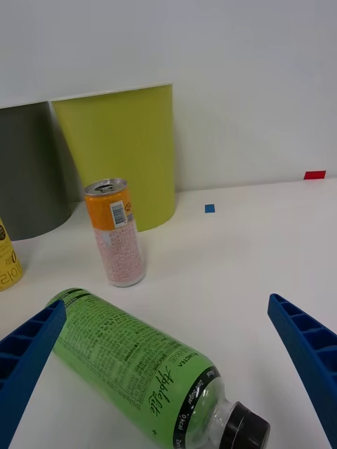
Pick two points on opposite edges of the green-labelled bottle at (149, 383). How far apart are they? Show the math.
Physical size ≈ 6.3 cm
Opposite edges: (123, 413), (184, 345)
Apparent size = √((184 - 123)² + (413 - 345)²) = 91 px
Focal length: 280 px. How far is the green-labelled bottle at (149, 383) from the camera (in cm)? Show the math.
Distance = focal length · physical size / apparent size = 280 · 6.3 / 91 = 19.4 cm
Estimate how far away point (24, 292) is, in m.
0.37
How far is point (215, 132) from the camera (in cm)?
57.4
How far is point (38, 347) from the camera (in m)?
0.11
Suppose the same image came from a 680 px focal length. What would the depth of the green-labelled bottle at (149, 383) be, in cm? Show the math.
Distance = focal length · physical size / apparent size = 680 · 6.3 / 91 = 47.1 cm
